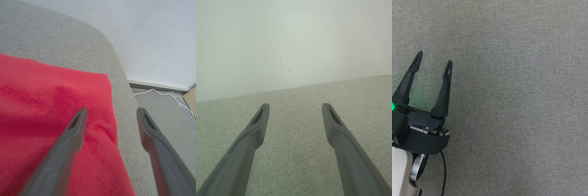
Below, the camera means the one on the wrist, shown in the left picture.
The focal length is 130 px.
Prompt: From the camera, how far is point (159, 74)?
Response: 692mm

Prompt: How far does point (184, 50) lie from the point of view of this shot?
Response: 572mm

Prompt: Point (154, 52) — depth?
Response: 565mm

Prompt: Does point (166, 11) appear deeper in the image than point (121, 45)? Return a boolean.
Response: false

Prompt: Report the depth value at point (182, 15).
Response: 432mm

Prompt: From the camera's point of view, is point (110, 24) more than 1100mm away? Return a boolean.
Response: false

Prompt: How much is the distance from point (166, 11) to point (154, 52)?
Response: 176mm

